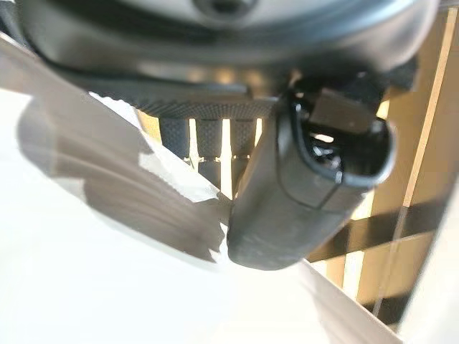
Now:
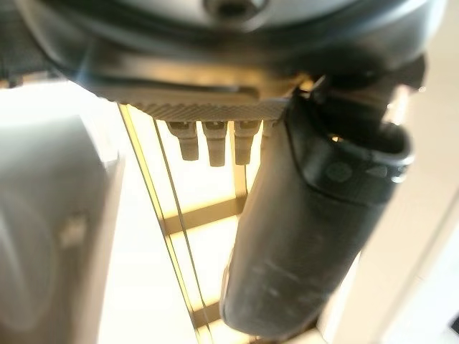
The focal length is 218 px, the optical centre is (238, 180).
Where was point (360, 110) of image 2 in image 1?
on the gripper
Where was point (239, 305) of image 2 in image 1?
on the gripper
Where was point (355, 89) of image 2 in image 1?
on the gripper
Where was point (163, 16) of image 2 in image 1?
on the gripper
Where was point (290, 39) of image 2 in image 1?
on the gripper
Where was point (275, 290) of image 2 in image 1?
on the gripper
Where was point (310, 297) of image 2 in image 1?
on the gripper
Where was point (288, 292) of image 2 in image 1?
on the gripper
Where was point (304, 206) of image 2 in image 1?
on the gripper
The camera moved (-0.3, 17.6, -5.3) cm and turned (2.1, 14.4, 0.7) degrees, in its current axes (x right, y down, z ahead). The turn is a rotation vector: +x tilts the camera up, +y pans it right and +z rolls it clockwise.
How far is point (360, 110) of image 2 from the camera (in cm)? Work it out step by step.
Match in image 1: it moves with the camera, so can't triangulate
Estimated depth ~ 4.8 cm
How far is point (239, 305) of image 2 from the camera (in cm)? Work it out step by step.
Match in image 1: it moves with the camera, so can't triangulate
Estimated depth ~ 9.2 cm
